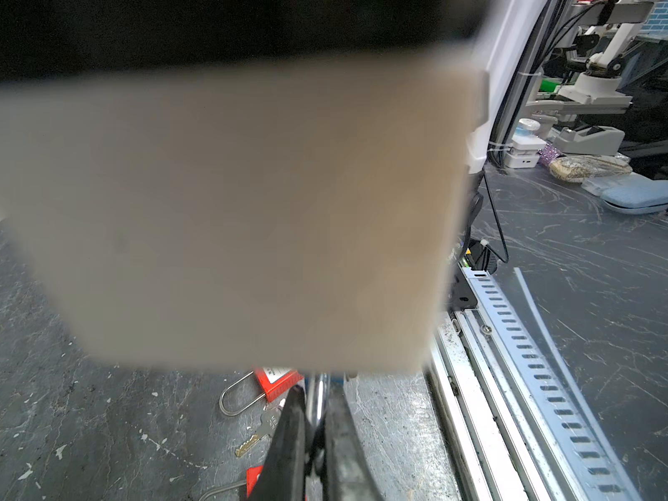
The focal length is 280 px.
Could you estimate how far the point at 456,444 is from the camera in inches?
10.77

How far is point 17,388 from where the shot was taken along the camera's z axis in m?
0.281

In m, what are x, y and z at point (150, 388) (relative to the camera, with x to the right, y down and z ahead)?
(-0.194, 0.136, 0.289)

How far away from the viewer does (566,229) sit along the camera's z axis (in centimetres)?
50.5

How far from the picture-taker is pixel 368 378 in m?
0.309

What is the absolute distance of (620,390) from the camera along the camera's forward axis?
12.32 inches

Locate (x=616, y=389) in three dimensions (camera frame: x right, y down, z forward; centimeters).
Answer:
(28.6, 13.2, 31.3)

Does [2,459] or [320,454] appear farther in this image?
[2,459]

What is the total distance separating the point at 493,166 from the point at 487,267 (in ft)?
1.115

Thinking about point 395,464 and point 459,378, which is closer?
point 395,464

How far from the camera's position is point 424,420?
0.286m

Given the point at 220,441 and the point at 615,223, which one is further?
the point at 615,223

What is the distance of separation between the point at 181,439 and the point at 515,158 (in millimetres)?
758

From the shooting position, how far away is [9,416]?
263 mm

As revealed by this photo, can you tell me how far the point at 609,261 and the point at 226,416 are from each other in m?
0.563

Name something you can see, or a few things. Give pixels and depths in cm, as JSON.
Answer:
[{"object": "key", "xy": [261, 431], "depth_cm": 26.8}]

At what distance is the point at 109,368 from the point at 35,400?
6.6 centimetres

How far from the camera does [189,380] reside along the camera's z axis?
0.297 m
